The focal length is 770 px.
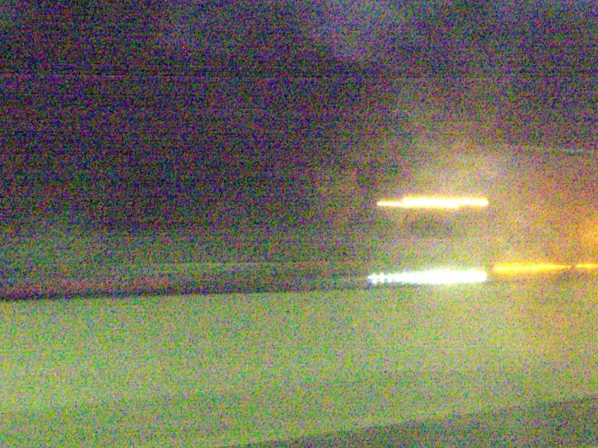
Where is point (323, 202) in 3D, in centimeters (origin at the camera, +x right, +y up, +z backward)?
(114, 88, -3368)

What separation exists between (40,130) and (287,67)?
1025 cm

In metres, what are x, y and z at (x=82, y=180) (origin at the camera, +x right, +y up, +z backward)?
(-8.08, 1.60, -30.97)

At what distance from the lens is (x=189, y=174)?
32.2 metres

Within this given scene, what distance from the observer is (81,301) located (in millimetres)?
4901

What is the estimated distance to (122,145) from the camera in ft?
110

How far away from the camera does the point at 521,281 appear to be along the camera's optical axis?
5.97m

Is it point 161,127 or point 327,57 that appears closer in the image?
point 161,127

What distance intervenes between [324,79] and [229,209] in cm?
1566

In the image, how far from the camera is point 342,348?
539cm

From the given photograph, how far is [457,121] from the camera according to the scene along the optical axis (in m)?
45.0

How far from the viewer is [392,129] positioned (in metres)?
43.2

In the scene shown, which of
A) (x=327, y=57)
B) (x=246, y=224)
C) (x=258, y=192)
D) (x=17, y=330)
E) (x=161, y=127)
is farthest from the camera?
(x=327, y=57)

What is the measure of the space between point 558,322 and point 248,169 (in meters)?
28.0

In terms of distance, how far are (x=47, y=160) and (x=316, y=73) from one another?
61.2ft

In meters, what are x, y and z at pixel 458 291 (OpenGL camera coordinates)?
(1.22, -0.50, -5.75)

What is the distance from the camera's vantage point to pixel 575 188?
20725mm

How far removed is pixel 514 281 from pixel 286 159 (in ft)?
99.6

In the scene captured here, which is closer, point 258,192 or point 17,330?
point 17,330

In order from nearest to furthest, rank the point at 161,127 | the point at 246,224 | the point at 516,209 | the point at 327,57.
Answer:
the point at 516,209
the point at 246,224
the point at 161,127
the point at 327,57

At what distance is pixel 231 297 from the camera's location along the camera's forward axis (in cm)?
520

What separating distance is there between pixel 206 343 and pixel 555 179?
690 inches

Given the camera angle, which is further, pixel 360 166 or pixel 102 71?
pixel 360 166
